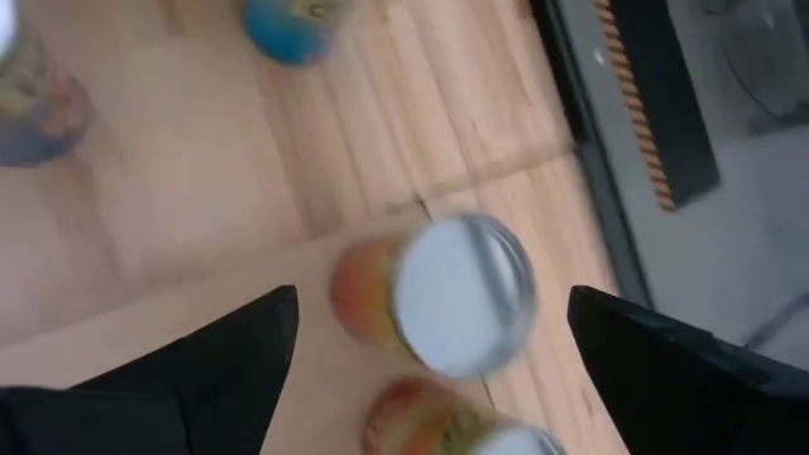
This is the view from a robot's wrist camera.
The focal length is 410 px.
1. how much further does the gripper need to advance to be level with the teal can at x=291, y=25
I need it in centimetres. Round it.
18
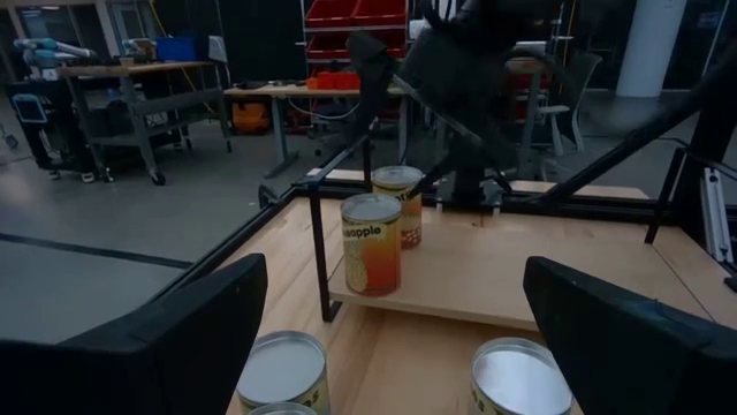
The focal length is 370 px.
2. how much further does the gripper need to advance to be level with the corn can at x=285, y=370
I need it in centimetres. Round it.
12
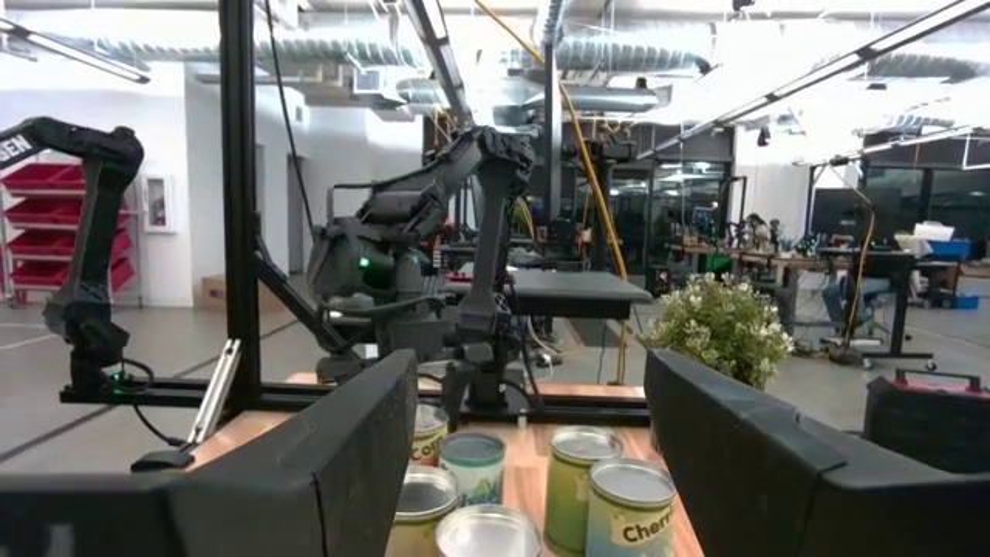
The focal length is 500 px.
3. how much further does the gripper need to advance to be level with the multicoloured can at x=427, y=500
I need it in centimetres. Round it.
18
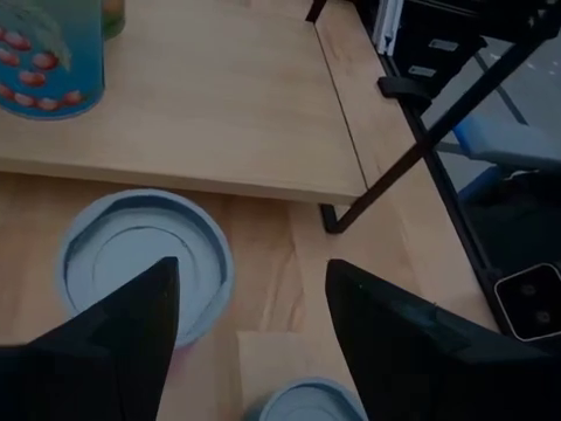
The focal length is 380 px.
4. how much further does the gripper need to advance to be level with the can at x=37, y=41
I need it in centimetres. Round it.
9
